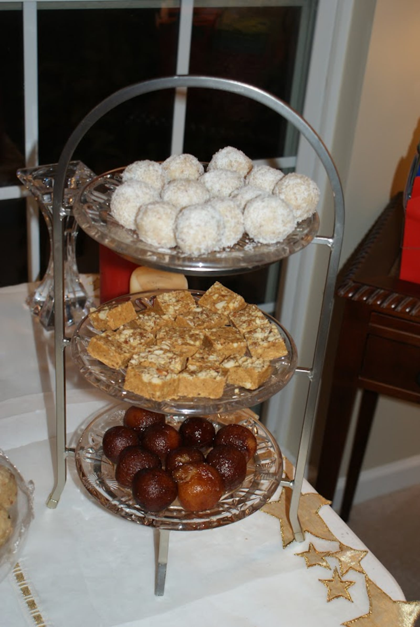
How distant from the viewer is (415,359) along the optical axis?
4.82ft

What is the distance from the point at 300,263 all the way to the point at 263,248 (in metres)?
1.26

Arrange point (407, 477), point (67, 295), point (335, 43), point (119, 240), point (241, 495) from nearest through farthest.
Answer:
point (119, 240) < point (241, 495) < point (67, 295) < point (335, 43) < point (407, 477)

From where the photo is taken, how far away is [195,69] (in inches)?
69.4

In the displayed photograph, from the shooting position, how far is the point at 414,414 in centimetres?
219

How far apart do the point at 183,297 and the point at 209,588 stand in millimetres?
414

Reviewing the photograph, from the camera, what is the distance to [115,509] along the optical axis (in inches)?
33.6

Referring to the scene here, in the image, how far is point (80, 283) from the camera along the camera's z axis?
1.46m

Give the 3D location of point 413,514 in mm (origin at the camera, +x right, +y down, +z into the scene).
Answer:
(694, 684, 2277)

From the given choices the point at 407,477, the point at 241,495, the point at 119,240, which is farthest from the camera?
the point at 407,477

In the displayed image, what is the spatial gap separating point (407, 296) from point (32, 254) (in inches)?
38.0

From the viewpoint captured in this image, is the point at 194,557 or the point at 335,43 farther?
the point at 335,43

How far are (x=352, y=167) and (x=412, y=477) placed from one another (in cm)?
119

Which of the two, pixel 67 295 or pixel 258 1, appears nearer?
pixel 67 295

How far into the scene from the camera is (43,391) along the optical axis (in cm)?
125

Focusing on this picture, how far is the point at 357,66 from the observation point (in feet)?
5.65

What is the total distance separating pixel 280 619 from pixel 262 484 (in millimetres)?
171

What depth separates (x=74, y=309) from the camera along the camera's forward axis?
4.71 feet

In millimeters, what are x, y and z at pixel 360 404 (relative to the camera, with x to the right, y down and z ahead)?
(468, 283, 2082)

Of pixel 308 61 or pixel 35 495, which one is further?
pixel 308 61

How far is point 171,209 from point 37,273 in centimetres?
111

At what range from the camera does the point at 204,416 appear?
1032 mm

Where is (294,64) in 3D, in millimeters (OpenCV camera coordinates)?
(240, -713, 1910)
